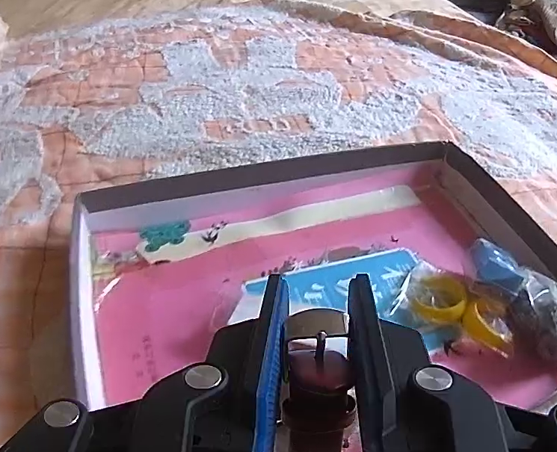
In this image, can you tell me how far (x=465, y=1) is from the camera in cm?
147.7

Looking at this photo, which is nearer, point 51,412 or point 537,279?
point 51,412

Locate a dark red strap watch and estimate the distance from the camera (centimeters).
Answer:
[318,398], 10.4 centimeters

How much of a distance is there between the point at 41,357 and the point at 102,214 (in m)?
0.11

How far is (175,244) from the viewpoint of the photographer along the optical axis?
1.025 feet

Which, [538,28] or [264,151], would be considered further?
[538,28]

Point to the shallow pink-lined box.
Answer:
(256, 178)

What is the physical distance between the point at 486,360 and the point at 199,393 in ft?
0.75

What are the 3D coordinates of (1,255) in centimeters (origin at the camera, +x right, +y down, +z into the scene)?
(-19.6, 2.5, 28.4)

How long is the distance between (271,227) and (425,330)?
129 mm

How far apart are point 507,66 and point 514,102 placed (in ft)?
0.40

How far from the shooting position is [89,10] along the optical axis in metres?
0.72

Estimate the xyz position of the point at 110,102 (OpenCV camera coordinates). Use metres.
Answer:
(-0.180, -0.126, 0.453)

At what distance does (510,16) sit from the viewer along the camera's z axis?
1424 mm

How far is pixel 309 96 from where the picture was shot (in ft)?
1.60

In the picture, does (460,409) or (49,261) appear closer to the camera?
(460,409)

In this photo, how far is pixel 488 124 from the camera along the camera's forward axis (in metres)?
0.47

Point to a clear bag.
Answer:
[544, 309]

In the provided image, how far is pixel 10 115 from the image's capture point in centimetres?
42.7

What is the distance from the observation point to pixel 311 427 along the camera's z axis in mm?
107
